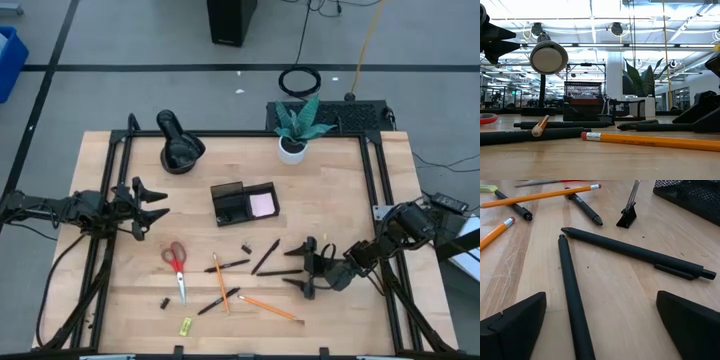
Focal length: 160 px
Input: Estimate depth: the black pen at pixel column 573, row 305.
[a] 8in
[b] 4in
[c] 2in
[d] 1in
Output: b
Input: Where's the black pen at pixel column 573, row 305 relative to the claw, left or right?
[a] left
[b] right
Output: a
